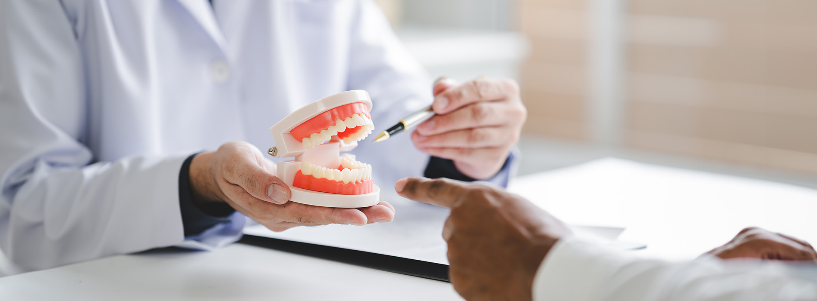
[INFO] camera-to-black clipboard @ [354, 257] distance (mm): 730
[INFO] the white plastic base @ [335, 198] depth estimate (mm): 656
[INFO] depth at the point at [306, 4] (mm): 1005
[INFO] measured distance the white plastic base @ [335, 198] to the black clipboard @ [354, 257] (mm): 92
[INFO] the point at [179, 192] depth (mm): 744
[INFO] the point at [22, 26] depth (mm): 801
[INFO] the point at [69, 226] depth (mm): 774
